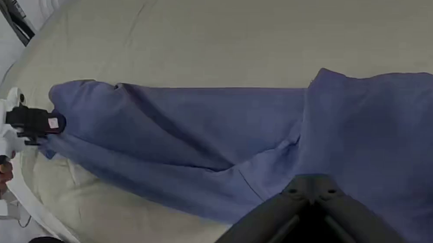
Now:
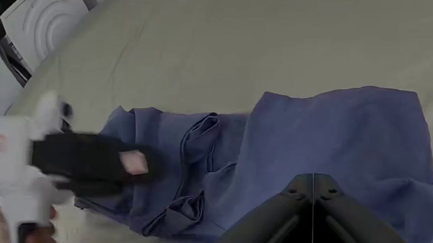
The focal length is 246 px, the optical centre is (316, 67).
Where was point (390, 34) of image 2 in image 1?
[432, 23]
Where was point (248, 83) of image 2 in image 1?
[291, 58]
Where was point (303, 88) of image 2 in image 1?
[352, 68]
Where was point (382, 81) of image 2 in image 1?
[428, 69]
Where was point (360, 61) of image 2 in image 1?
[406, 47]
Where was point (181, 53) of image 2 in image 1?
[210, 18]
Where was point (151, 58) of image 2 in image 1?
[174, 21]
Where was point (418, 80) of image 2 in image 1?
out of view
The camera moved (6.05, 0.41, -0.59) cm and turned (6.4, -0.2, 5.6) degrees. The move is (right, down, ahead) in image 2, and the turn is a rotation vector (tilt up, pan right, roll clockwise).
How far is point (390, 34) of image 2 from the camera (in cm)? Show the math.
In image 1: (432, 23)
Lens distortion: too large to triangulate
Estimated depth ≈ 34.6 cm
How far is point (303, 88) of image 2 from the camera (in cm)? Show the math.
In image 1: (352, 68)
Lens distortion: small
With the camera's turn undone = (352, 68) rotated by (-6.4, 0.2, -5.6) degrees = (354, 92)
Disparity in x = 354 − 303 = 51 px
Pixels from centre = 354 − 316 = 38 px
Depth = (focal length × move right − pixels from centre × move ahead) ÷ disparity = (246 × 6.05 − 38 × (-0.59)) ÷ 51 = (1488.3 − (-22.42)) ÷ 51 = 1510.72 ÷ 51 = 29.6 cm
